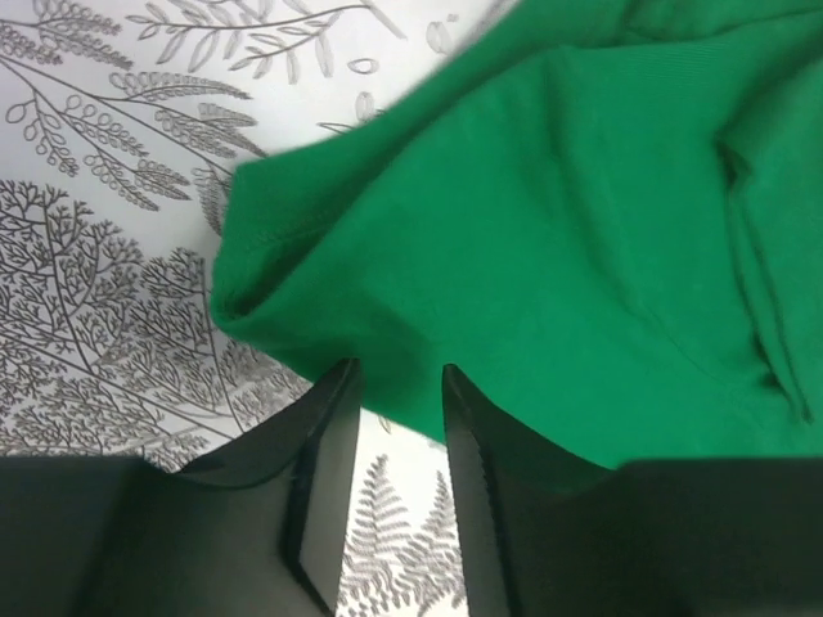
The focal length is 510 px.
Determine the axial distance between the fingertips and the green cloth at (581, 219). [centimeters] Roughly is fine.
=> I'd say 4 cm.
Relative to the gripper, is the green cloth on the left?
=> no
